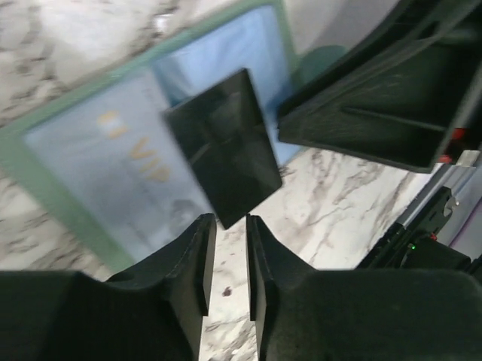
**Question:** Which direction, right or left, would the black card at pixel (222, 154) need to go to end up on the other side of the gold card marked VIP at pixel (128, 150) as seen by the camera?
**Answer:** Left.

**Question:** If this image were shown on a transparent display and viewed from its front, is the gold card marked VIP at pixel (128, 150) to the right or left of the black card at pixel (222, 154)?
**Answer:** Left.

